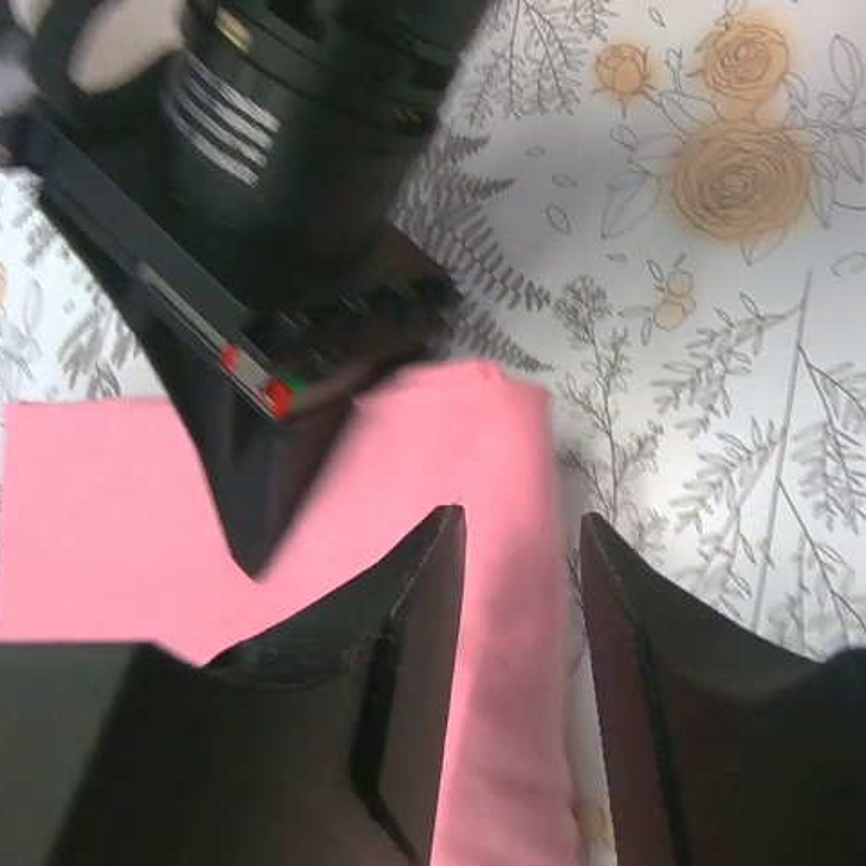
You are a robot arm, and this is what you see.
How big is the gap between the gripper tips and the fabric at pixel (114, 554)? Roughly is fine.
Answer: Around 6 inches to the fabric at pixel (114, 554).
